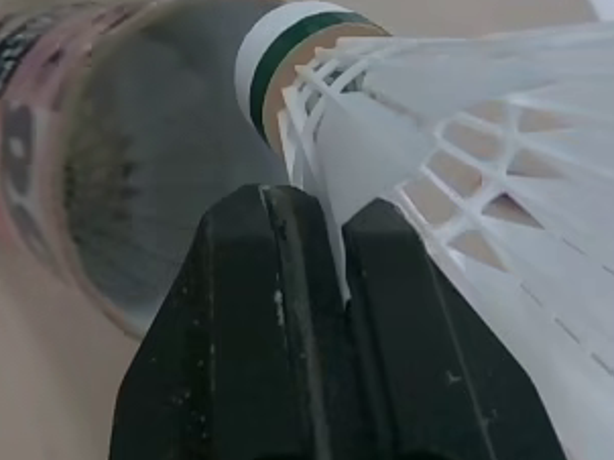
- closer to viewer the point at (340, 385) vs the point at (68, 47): the point at (340, 385)
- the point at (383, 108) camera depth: 10.2 cm
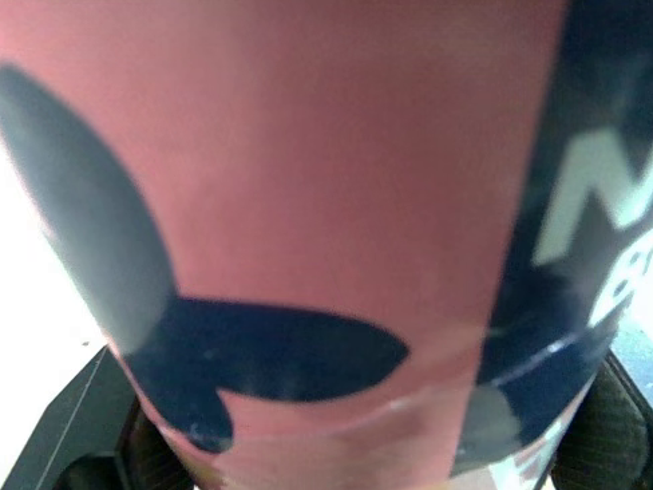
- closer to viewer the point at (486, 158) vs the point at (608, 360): the point at (486, 158)
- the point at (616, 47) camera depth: 3.6 cm
